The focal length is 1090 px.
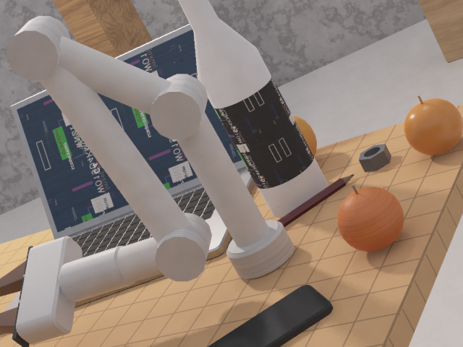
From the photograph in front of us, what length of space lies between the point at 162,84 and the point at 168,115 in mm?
33

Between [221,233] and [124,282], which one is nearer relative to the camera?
[124,282]

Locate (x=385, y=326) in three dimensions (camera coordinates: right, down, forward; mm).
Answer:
(133, 132, 941)

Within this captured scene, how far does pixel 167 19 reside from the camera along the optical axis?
4.49 m

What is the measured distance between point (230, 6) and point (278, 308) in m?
3.48

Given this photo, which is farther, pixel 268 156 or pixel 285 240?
pixel 268 156

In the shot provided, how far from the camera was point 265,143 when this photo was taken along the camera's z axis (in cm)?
122.9

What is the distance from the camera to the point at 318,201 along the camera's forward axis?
4.086ft

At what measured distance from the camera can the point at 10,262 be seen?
5.366 ft

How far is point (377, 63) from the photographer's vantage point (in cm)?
417.1

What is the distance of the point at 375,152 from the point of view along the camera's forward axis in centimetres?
127.4

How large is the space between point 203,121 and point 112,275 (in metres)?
0.19

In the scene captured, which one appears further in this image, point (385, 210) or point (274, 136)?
point (274, 136)

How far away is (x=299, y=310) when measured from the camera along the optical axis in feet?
3.36

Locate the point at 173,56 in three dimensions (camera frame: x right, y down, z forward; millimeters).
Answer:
(-80, -160, 1486)

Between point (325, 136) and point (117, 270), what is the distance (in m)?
2.64

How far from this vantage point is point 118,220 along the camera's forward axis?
4.981 feet
